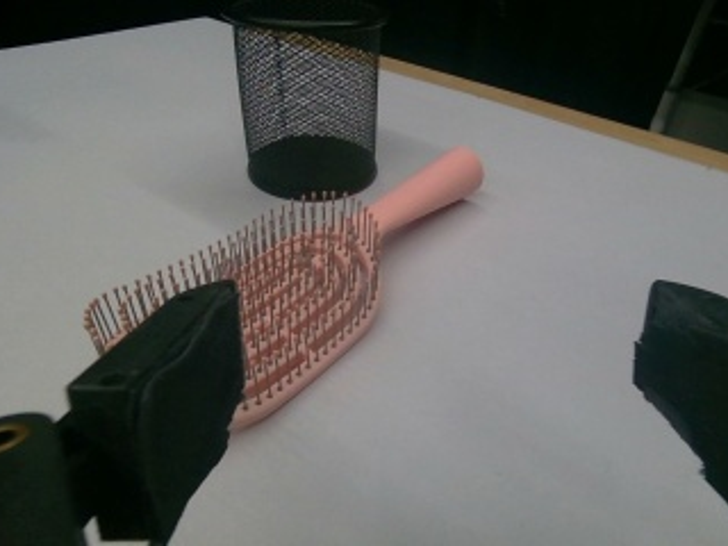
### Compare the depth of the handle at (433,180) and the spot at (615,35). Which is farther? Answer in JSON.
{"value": "spot at (615,35)"}

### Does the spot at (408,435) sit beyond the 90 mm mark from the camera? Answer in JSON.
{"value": true}

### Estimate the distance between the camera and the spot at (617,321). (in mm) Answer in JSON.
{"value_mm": 219}

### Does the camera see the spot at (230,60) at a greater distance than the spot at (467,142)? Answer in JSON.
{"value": true}

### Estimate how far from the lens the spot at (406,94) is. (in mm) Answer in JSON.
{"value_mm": 452}

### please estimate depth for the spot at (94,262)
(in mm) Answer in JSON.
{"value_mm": 248}

